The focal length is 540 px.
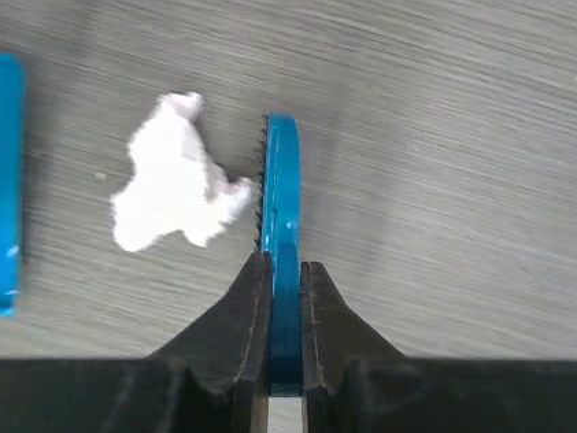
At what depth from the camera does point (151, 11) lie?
0.260 m

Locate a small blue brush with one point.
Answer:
(283, 187)

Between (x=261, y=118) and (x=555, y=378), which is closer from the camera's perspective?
(x=555, y=378)

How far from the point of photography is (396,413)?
0.033m

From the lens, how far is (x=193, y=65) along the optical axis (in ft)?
0.866

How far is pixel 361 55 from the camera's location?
26.2 centimetres

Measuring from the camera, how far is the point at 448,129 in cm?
26.8

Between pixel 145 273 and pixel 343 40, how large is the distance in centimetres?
15.6

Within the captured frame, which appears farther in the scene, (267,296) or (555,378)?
(267,296)

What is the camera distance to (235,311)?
104 mm

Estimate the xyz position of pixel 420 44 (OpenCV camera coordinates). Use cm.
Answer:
(6.5, -8.5, 26.1)

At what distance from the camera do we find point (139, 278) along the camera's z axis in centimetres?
28.5

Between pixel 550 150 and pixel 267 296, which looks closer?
pixel 267 296

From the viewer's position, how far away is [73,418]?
0.033 meters

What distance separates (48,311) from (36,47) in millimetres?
137

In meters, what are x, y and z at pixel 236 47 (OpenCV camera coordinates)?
(-0.025, -0.083, 0.262)

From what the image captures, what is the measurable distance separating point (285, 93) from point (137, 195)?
9.1 cm

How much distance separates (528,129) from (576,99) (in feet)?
0.091
